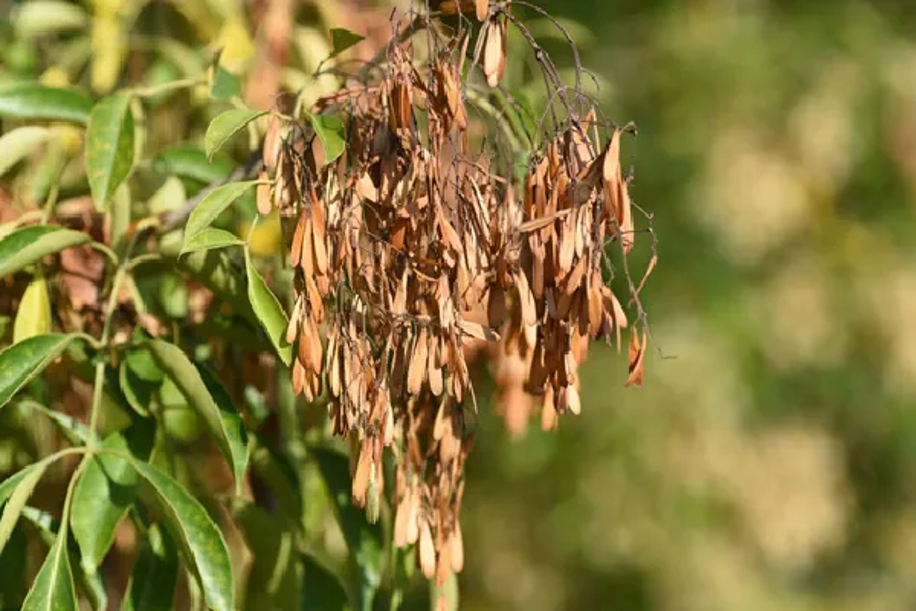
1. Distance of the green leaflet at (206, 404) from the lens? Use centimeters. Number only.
91.1
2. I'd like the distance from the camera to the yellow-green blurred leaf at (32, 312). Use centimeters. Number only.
97.7
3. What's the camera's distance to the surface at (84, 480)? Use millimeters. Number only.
927
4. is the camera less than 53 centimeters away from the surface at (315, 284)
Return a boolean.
false
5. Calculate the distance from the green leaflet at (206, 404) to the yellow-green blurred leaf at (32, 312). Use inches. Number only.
4.9
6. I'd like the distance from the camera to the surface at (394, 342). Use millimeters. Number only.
867
